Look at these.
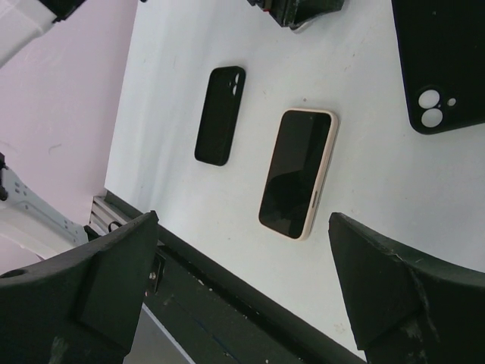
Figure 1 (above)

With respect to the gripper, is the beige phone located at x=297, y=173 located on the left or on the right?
Right.
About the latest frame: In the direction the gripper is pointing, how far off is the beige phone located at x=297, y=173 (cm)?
Around 14.5 cm.
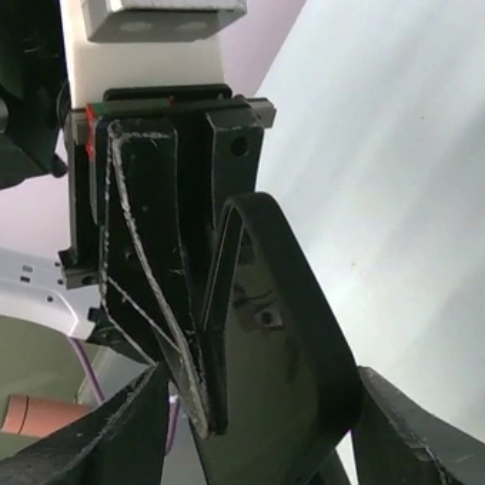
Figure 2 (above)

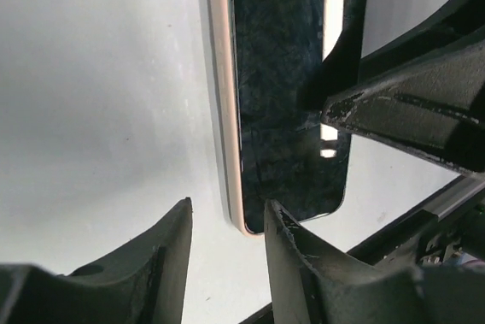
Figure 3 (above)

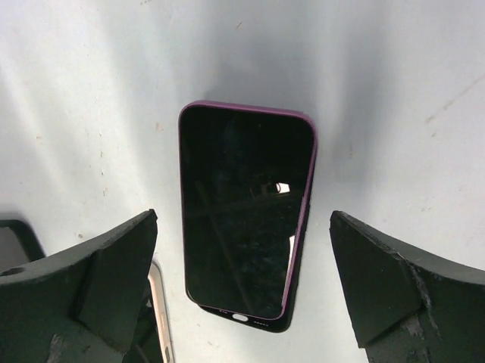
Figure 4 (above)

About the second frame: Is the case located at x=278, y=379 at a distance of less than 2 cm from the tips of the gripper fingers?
Yes.
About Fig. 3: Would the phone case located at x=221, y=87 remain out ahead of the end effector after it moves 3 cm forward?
Yes.
